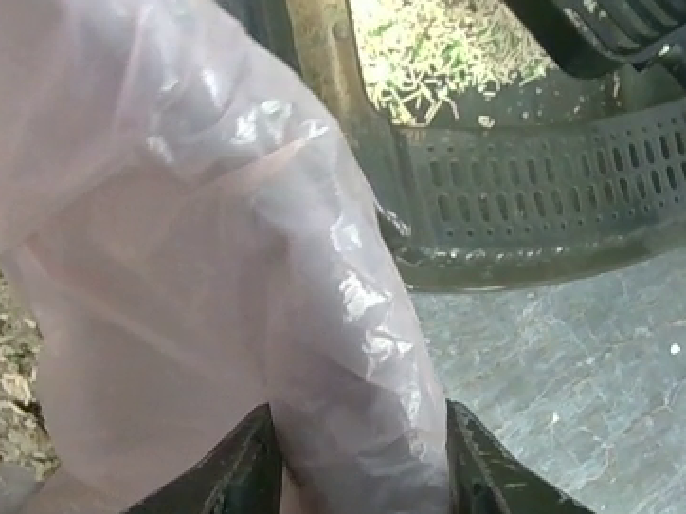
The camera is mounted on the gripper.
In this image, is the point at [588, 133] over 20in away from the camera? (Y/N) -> N
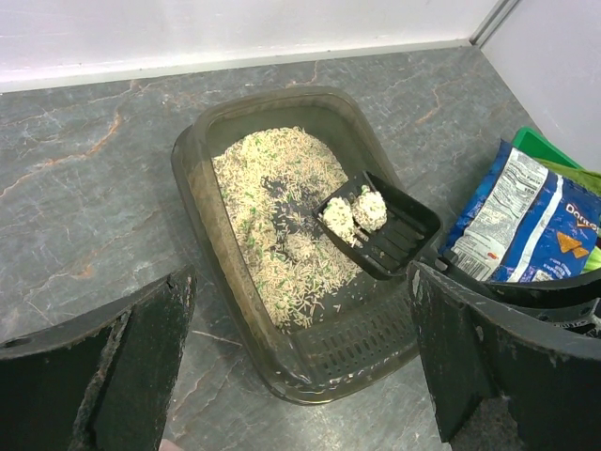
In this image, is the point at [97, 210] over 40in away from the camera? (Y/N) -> N
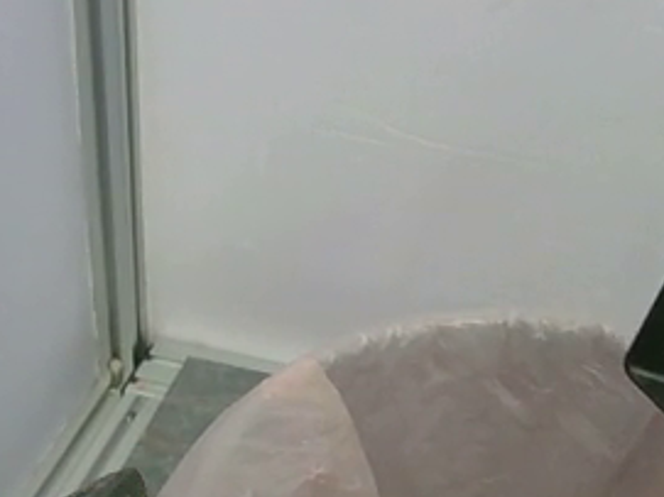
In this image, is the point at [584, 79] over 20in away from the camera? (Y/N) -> Y
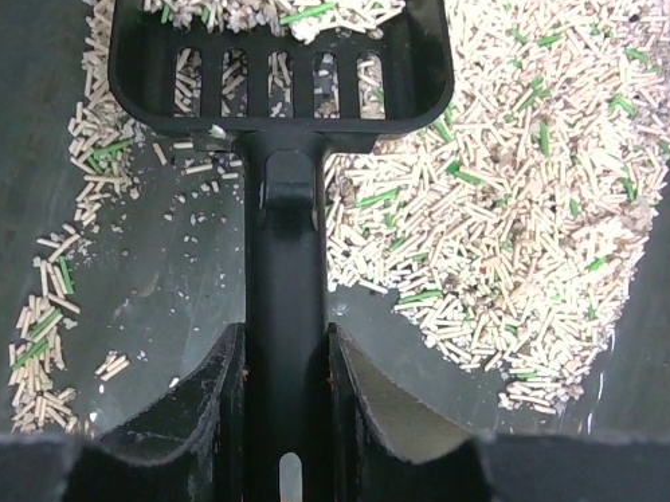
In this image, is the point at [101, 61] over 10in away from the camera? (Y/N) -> N
